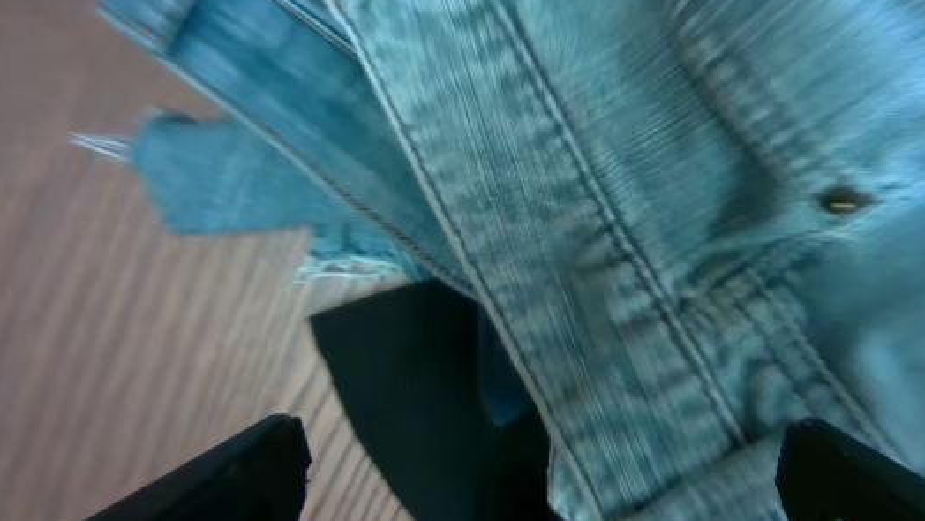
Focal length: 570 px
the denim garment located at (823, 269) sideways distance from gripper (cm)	right 6.8
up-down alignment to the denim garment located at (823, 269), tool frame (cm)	up 0.7
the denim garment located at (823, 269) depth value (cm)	13.9
